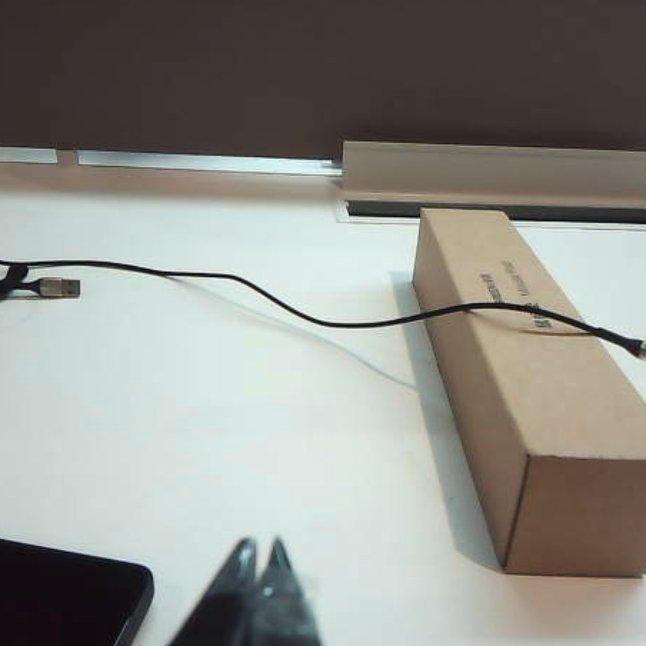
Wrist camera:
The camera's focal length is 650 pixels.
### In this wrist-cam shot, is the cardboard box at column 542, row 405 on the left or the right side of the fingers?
Compared with the jaws, the cardboard box at column 542, row 405 is off to the right.

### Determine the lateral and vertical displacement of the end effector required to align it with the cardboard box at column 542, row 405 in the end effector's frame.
In the gripper's own frame, pointing the fingers straight at the cardboard box at column 542, row 405 calls for a shift of 105 millimeters right and 101 millimeters down.

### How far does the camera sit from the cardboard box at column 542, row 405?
The distance from the camera to the cardboard box at column 542, row 405 is 291 millimeters.

